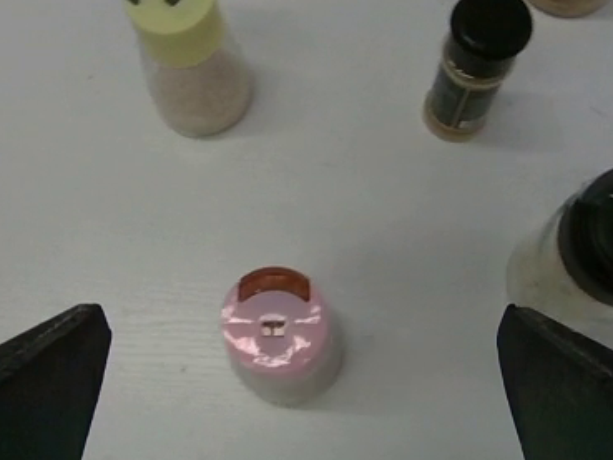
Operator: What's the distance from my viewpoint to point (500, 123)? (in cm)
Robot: The distance between the lens and point (500, 123) is 41.4 cm.
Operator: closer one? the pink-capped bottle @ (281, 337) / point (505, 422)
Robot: Between the pink-capped bottle @ (281, 337) and point (505, 422), the one that comes first in depth is the pink-capped bottle @ (281, 337).
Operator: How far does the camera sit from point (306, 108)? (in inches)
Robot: The z-distance from the camera to point (306, 108) is 16.5 in.
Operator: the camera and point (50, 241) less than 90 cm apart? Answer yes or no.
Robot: yes
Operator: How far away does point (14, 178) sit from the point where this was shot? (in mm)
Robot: Point (14, 178) sits 407 mm from the camera.
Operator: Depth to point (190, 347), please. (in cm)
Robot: Seen from the camera, point (190, 347) lies at a depth of 37.6 cm.
